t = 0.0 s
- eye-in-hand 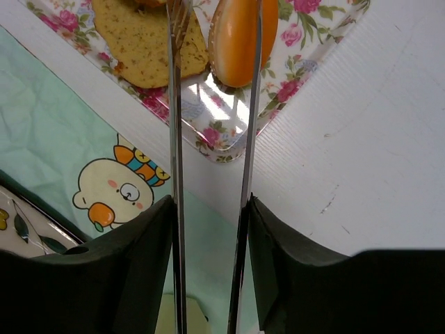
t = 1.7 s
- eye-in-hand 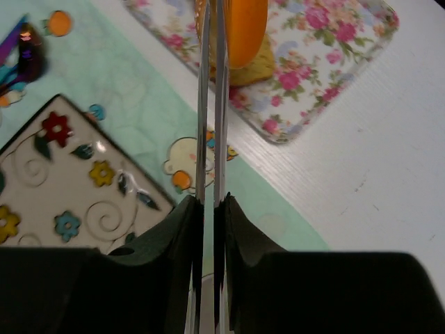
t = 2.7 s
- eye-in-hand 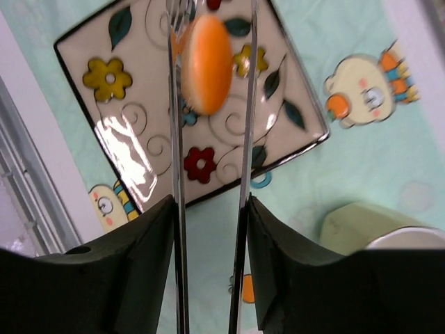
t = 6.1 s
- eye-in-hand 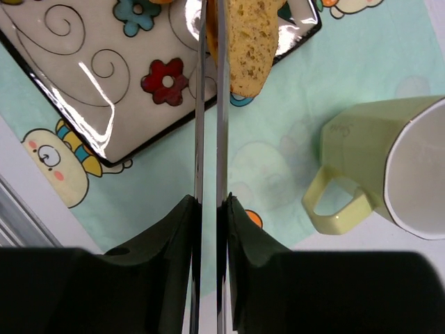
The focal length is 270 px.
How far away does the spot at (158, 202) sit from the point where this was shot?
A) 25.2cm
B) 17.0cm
A) 25.2cm

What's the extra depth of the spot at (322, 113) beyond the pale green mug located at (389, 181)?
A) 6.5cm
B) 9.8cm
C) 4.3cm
B) 9.8cm

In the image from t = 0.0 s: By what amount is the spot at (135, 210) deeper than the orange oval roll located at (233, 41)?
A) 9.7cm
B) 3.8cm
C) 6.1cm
C) 6.1cm

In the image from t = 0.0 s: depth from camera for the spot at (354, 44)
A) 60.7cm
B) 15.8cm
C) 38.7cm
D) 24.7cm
D) 24.7cm

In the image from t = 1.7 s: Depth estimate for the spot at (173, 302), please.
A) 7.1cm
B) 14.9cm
A) 7.1cm

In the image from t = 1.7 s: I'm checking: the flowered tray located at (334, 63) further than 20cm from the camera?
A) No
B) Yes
B) Yes

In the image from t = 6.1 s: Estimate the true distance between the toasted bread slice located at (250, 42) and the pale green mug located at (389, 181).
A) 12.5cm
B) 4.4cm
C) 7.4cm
A) 12.5cm

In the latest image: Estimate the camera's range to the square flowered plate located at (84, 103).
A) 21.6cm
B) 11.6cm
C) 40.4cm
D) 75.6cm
A) 21.6cm

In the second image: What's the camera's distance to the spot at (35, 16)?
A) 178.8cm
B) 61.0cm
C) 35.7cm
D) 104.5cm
C) 35.7cm

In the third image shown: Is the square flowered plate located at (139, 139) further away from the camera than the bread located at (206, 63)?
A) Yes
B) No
A) Yes

